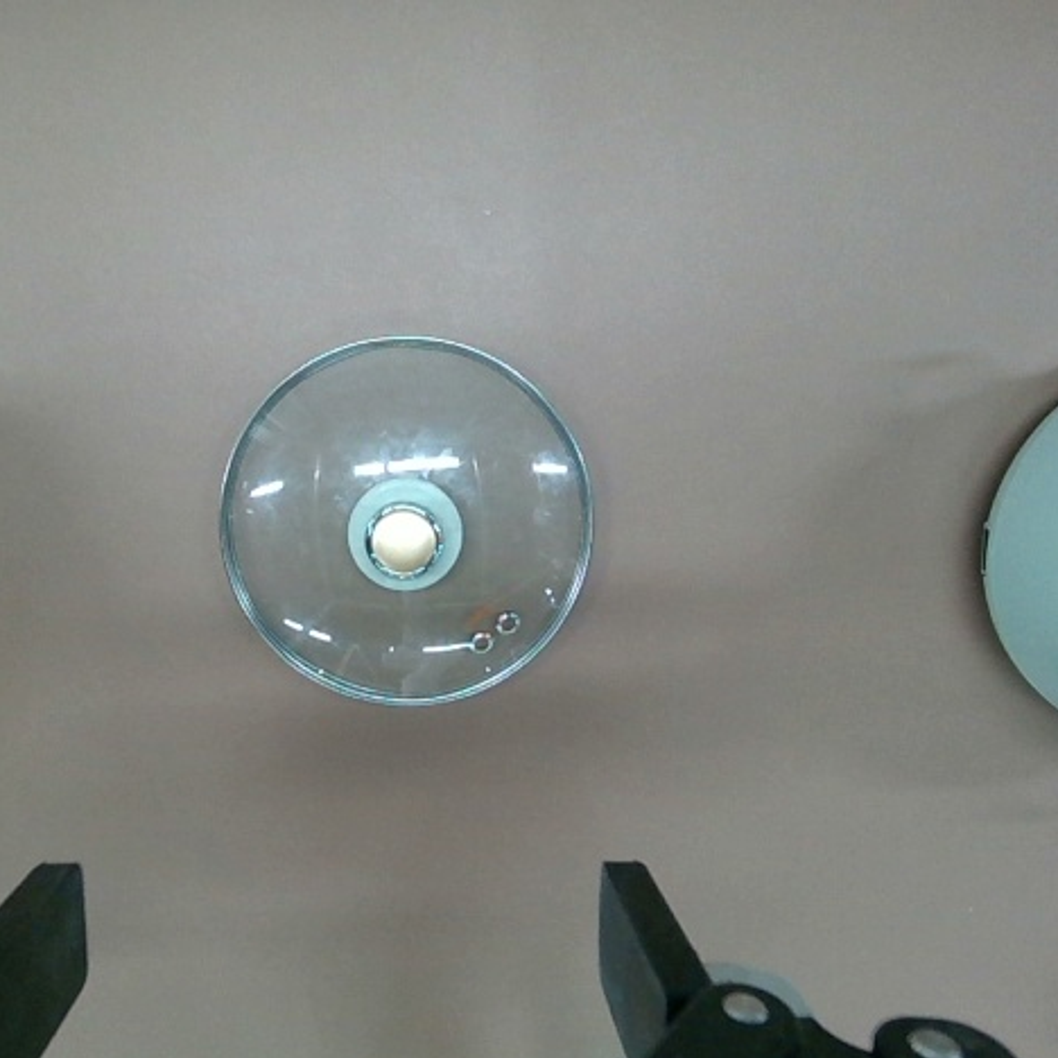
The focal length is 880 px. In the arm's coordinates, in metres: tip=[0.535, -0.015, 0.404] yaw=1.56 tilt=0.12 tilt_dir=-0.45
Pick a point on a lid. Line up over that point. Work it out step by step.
Lid: at (410, 518)
Where the gripper would land: (413, 539)
Offset right in the image ≈ -0.002 m
Offset up in the image ≈ 0.012 m
Image right, in the arm's axes = (cos(yaw), sin(yaw)) = (cos(1.56), sin(1.56)) = (0.011, 1.000)
Image up, in the arm's axes = (-sin(yaw), cos(yaw)) = (-1.000, 0.011)
Move = offset right × image right + offset up × image up = -0.002 × (0.011, 1.000) + 0.012 × (-1.000, 0.011) = (-0.012, -0.002) m
Target = tip + move = (0.535, -0.015) + (-0.012, -0.002) = (0.523, -0.017) m
Length of the move = √((-0.012)² + (-0.002)²) = 0.012 m
Lined up before the move (within 0.02 m)? 0.012 < 0.02, so yes
